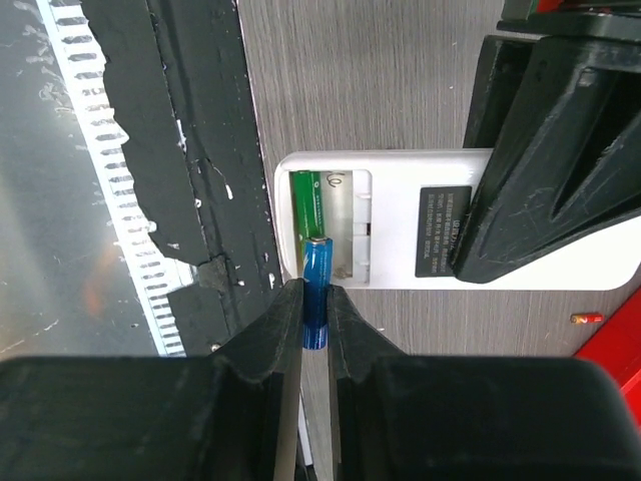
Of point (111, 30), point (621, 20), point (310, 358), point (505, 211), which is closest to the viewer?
point (621, 20)

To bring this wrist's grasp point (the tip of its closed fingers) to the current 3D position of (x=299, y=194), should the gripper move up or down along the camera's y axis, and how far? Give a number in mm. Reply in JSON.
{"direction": "up", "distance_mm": 34}

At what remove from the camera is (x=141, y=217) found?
1.052 ft

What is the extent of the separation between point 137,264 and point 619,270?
0.33 metres

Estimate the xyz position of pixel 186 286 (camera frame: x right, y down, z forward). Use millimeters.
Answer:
(-122, 41, 352)

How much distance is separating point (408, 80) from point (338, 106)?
0.211 feet

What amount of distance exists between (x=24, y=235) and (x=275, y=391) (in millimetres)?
335

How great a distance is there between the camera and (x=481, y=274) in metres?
0.14

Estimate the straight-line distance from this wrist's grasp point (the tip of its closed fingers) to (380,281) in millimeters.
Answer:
25

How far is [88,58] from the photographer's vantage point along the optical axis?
10.63 inches

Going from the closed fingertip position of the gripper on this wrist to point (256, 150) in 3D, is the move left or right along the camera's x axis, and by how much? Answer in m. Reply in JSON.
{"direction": "left", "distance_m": 0.051}

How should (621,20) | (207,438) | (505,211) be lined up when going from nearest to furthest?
(207,438), (621,20), (505,211)

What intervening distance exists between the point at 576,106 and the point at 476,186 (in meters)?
0.04

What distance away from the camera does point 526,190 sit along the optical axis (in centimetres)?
11.7

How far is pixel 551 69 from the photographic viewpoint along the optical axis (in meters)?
0.10

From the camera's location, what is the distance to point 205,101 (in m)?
0.30

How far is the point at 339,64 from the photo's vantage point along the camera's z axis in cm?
31.2

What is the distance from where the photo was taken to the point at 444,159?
12.8 centimetres

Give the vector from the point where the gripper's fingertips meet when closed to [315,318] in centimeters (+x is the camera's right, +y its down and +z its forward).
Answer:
(0.1, 1.0, -0.7)

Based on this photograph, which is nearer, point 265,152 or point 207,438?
point 207,438

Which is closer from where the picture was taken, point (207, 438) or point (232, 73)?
point (207, 438)

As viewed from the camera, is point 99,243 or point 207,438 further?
point 99,243

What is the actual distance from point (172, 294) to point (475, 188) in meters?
0.30

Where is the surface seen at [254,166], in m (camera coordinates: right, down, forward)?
(-0.056, -0.061, 0.328)

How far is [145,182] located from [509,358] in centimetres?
32.3

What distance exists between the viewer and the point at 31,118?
0.28 metres

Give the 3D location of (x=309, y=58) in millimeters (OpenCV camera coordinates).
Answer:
(-9, -142, 305)
